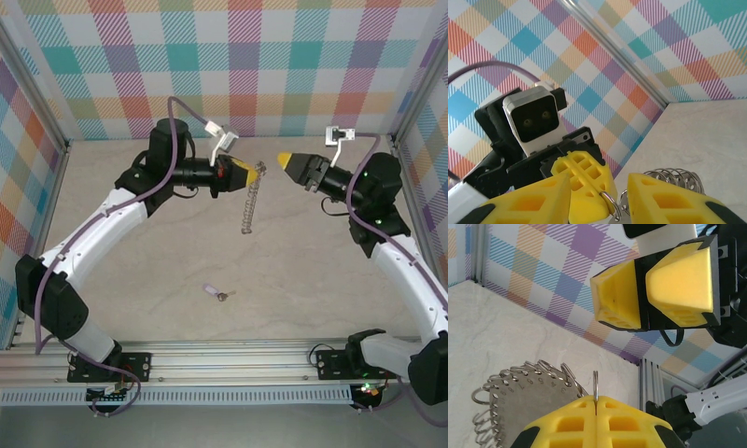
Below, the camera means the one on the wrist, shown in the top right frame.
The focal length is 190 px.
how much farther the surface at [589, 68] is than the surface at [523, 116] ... 67.1 centimetres
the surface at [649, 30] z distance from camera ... 64.5 centimetres
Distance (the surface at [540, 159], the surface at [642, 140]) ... 71.1 centimetres
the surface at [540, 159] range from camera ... 18.9 centimetres
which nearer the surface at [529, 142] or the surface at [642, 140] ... the surface at [529, 142]
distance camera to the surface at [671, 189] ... 7.2 centimetres
